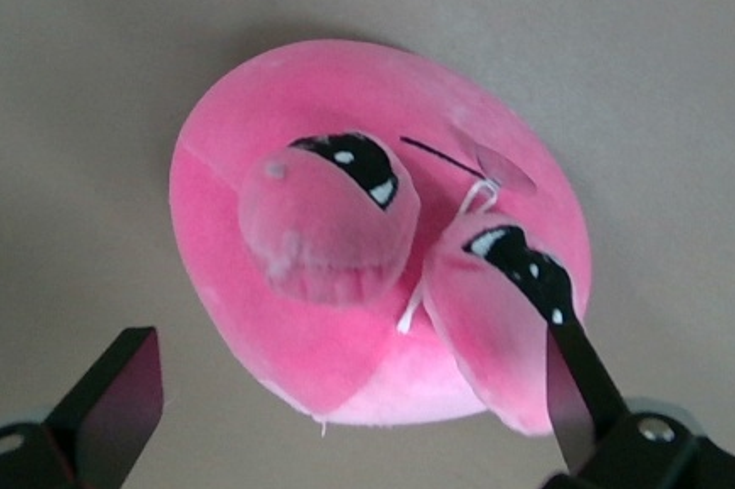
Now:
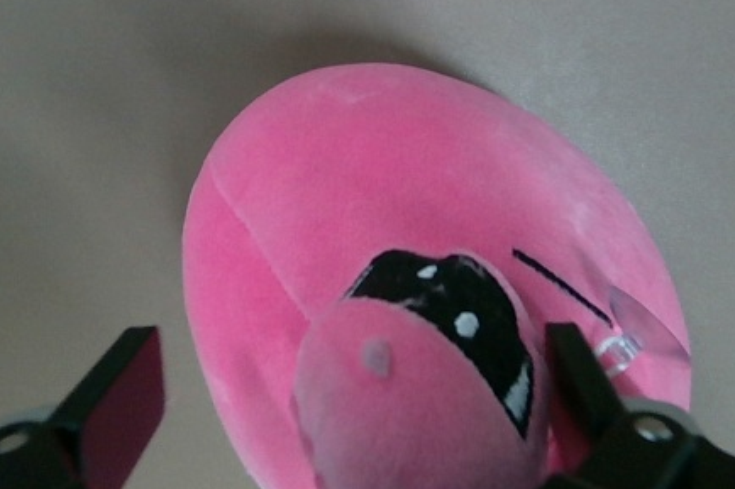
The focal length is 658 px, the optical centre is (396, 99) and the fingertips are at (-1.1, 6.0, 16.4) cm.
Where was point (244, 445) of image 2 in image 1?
[242, 346]
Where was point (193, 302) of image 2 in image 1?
[181, 235]
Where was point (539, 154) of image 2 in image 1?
[423, 77]
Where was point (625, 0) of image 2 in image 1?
out of view
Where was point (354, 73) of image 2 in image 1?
[281, 50]
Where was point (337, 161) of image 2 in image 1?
[266, 102]
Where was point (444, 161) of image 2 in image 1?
[343, 87]
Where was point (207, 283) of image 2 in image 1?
[188, 217]
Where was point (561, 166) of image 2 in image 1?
[443, 85]
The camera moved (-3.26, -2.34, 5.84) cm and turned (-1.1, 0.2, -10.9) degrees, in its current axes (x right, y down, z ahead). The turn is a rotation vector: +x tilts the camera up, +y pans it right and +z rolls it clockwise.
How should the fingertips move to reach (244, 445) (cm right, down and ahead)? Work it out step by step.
In image 1: (242, 346)
Lens distortion: small
With the camera's turn undone = (242, 346) rotated by (1.1, -0.2, 10.9) degrees = (198, 298)
Shift in y = 298 − 445 = -147 px
Pixels from centre = 298 − 99 = 199 px
Depth = (focal length × move down − pixels from centre × move ahead) ÷ shift = (658 × (-2.34) − 199 × 5.84) ÷ (-147) = (-1539.72 − 1162.16) ÷ (-147) = -2701.88 ÷ (-147) = 18.4 cm
Right of the camera = (x − centre x) × depth ÷ focal length = (244 − 396) × 18.4 ÷ 658 = -4.3 cm
Down from the camera = (y − centre y) × depth ÷ focal length = (445 − 99) × 18.4 ÷ 658 = 9.7 cm
From the fingertips = (right, down, depth) − fingertips = (-4.3, 9.7, 18.4) − (-1.1, 6.0, 16.4) = (-3.2, 3.7, 2.0) cm
Would the fingertips close on that exact spot? no
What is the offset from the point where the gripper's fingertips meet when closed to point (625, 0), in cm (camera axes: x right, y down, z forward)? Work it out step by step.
In image 1: out of view, so can't triangulate
Estimated depth ≈ 27.8 cm
Right of the camera = (x − centre x) × depth ÷ focal length = (625 − 396) × 27.8 ÷ 658 = 9.7 cm
Down from the camera = (y − centre y) × depth ÷ focal length = (0 − 99) × 27.8 ÷ 658 = -4.2 cm
From the fingertips = (right, down, depth) − fingertips = (9.7, -4.2, 27.8) − (-1.1, 6.0, 16.4) = (10.8, -10.2, 11.4) cm
Would the fingertips close on that exact spot? no
